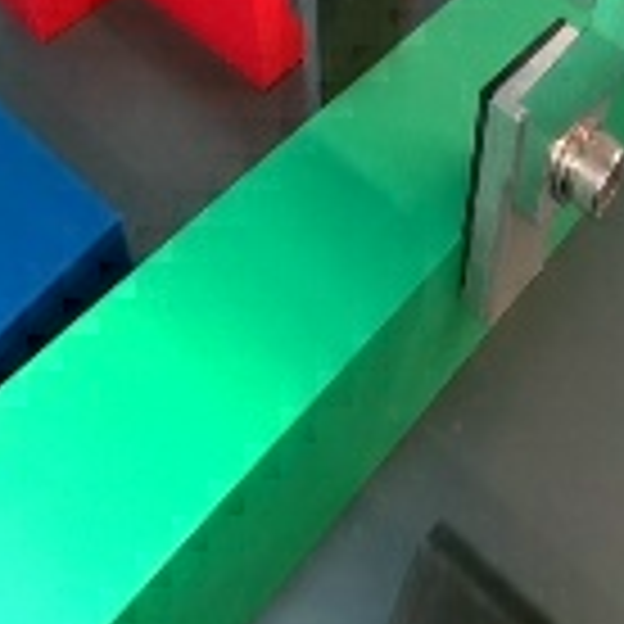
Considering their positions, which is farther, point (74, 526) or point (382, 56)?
point (382, 56)

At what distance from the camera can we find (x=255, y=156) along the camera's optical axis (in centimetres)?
19.4

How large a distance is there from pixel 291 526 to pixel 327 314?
0.108 feet

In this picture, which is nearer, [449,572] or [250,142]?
[449,572]

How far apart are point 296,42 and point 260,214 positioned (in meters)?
0.074

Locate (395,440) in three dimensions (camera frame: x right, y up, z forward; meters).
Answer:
(0.018, -0.020, 0.147)

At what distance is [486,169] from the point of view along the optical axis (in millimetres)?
127

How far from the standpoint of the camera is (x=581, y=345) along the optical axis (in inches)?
6.21

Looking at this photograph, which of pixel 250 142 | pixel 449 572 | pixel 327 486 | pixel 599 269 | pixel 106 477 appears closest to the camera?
pixel 449 572

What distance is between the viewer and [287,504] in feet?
0.446

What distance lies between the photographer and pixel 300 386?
0.417 feet

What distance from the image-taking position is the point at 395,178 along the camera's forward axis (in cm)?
15.1

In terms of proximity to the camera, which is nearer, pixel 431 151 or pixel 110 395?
pixel 110 395

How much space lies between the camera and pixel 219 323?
0.439 ft

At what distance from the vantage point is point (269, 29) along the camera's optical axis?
19.7cm

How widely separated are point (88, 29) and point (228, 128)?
0.058 meters

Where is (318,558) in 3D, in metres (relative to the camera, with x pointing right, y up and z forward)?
(0.002, -0.036, 0.139)

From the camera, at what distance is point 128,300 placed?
0.137 meters

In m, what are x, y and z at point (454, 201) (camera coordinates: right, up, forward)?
(0.030, 0.017, 0.147)

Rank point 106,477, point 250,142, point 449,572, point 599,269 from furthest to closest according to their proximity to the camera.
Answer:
point 250,142 → point 599,269 → point 106,477 → point 449,572

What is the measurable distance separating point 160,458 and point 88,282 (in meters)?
0.030

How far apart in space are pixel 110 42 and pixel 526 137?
0.146 metres

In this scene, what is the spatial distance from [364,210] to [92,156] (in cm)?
8.7
